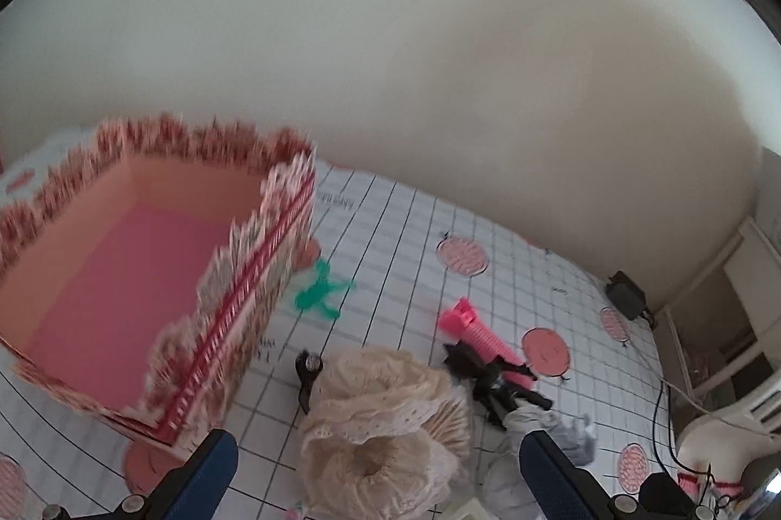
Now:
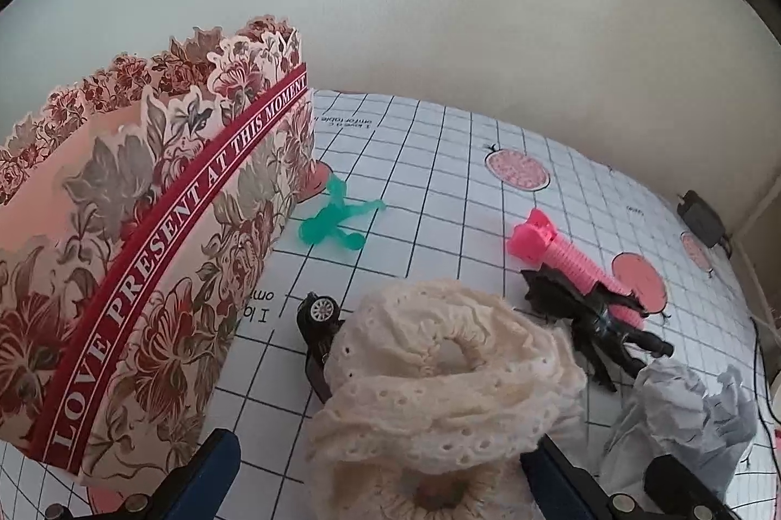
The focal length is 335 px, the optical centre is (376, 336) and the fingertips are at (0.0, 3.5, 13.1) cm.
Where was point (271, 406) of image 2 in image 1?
[271, 418]
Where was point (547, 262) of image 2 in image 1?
[465, 338]
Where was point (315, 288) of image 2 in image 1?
[306, 345]
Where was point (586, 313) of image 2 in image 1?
[486, 376]
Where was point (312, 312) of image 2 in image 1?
[306, 364]
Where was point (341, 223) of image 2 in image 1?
[324, 296]
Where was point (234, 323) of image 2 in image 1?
[249, 360]
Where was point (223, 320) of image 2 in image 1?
[245, 359]
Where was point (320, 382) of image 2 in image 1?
[306, 406]
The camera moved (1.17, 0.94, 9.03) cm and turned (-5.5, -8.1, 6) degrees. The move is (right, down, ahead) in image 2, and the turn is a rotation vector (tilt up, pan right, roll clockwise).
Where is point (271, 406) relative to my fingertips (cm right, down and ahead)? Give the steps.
Same point in image 1: (271, 418)
Lens distortion: small
With the camera's turn undone = (271, 418) rotated by (5.5, 8.1, -6) degrees = (330, 390)
Parallax in x = 330 − 271 = 59 px
Pixels from centre = 330 − 376 = -46 px
Depth = (focal length × move right − pixels from centre × move ahead) ÷ parallax = (335 × 1.17 − (-46) × 9.03) ÷ 59 = (391.95 − (-415.38)) ÷ 59 = 807.33 ÷ 59 = 13.7 cm
Right of the camera ≈ -4.5 cm
Down from the camera ≈ 3.0 cm
From the fingertips = (right, down, depth) − fingertips = (-4.5, 3.0, 13.7) − (0.0, 3.5, 13.1) = (-4.5, -0.5, 0.6) cm
Would closing now pinch that exact spot? maybe
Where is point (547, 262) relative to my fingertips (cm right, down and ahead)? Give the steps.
Same point in image 1: (465, 338)
Lens distortion: too large to triangulate
Depth by eye ≈ 18.1 cm
Right of the camera ≈ 10.4 cm
Down from the camera ≈ -4.5 cm
From the fingertips = (right, down, depth) − fingertips = (10.4, -4.5, 18.1) − (0.0, 3.5, 13.1) = (10.4, -8.0, 5.0) cm
Would closing now pinch that exact spot? no
